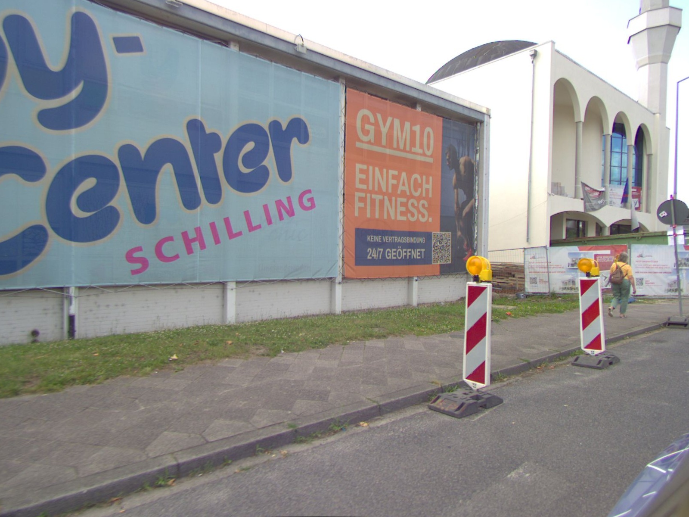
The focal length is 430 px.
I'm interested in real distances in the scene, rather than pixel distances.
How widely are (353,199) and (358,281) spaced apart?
2666 mm

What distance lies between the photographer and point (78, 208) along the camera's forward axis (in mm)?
8755

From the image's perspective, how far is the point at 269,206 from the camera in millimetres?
11909

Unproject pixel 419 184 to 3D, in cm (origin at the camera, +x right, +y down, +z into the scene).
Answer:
(277, -264, 1604)

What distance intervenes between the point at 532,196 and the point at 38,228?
2154 cm

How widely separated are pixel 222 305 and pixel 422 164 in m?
9.01

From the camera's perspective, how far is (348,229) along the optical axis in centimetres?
1386

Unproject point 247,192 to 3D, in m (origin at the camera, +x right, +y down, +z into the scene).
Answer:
(-2.63, -1.71, 11.45)

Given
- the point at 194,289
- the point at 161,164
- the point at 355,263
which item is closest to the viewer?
the point at 161,164

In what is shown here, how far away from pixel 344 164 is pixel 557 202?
14618mm

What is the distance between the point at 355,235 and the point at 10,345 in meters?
9.47

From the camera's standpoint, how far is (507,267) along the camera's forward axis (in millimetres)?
22743

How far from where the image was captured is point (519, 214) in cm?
2322

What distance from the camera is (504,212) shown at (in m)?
23.8

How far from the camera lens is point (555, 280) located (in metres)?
17.1

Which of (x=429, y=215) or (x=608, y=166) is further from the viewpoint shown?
(x=608, y=166)

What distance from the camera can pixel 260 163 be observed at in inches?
460

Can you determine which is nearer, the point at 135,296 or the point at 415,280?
the point at 135,296

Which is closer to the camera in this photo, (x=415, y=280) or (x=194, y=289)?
(x=194, y=289)

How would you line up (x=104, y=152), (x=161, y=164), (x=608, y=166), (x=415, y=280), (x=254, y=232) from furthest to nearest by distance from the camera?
(x=608, y=166), (x=415, y=280), (x=254, y=232), (x=161, y=164), (x=104, y=152)

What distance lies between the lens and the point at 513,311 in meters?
10.4

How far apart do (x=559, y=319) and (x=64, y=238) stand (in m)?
10.9

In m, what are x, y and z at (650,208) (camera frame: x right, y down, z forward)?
(23.02, -3.61, 33.70)
